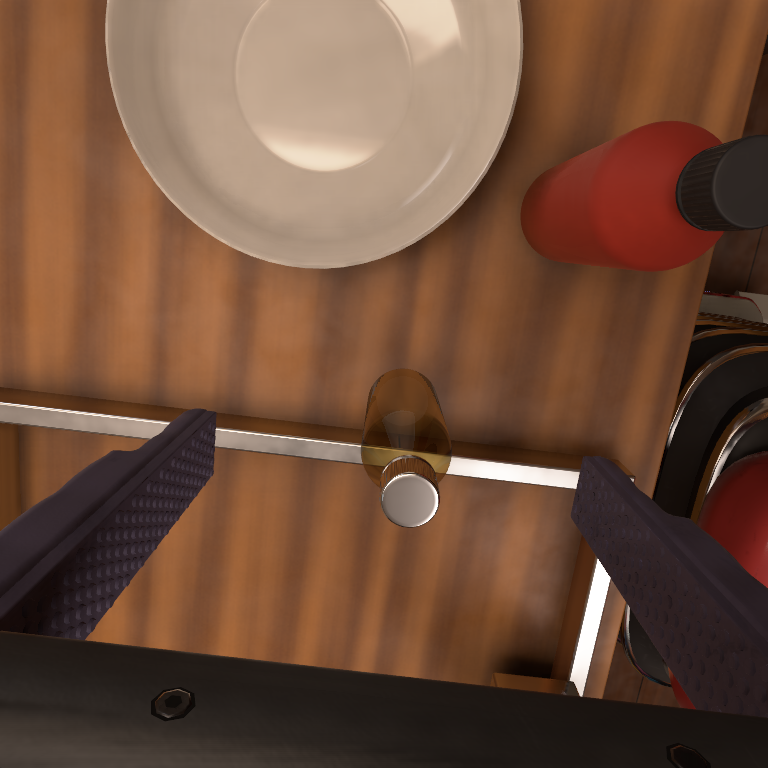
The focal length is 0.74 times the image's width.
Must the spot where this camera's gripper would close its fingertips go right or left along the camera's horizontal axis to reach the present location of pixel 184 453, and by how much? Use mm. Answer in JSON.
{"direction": "left", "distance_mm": 63}

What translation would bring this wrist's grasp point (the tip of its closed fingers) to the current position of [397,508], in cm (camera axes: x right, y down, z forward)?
(0.1, 2.4, 4.1)

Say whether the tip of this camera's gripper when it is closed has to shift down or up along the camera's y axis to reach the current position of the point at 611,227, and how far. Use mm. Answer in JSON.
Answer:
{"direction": "up", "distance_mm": 92}

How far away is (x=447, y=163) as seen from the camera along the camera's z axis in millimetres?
345

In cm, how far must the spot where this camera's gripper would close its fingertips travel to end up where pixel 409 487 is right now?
4.2

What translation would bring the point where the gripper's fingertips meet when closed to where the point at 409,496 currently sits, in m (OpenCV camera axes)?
(0.006, 0.019, 0.040)

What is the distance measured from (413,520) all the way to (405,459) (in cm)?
2.7

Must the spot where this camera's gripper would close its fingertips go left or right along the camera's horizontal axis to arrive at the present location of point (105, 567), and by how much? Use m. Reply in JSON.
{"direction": "left", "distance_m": 0.064}

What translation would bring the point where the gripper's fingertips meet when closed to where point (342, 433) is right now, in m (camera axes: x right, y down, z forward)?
(-0.033, 0.005, 0.188)

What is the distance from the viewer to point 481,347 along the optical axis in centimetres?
39.2

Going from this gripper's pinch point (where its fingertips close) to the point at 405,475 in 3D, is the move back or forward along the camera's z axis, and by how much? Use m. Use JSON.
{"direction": "forward", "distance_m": 0.037}

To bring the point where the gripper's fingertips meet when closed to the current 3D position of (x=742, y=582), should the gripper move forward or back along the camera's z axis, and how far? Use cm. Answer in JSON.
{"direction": "back", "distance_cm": 7.8}

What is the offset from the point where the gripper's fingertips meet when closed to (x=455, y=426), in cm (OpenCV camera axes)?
(4.6, 0.1, 19.9)

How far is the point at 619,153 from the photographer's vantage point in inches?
9.02

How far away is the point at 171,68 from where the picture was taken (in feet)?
1.104

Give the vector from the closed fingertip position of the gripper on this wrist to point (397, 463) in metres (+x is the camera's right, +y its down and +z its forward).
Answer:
(0.001, 0.007, 0.051)

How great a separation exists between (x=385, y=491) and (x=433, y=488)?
0.020m

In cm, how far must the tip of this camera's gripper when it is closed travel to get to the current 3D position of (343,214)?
20.4

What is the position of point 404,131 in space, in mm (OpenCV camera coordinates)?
(12, -153, 352)

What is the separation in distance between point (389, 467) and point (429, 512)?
0.027 metres
